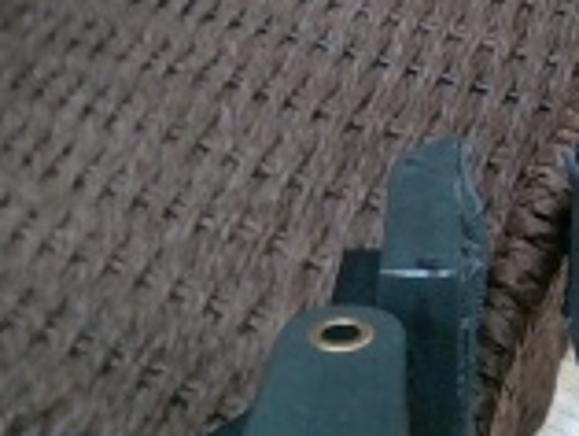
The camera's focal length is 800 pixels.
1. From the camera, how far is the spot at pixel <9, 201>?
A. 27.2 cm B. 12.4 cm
A.
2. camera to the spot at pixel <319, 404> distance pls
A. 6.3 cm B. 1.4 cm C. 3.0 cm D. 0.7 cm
A.
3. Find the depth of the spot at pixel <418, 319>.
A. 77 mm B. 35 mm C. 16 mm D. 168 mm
A.
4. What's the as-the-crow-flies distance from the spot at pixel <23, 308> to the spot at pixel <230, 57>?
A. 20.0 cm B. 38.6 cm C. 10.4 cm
C.
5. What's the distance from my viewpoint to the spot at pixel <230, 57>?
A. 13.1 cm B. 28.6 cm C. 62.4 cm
B.
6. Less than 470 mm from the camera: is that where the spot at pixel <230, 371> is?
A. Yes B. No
A.
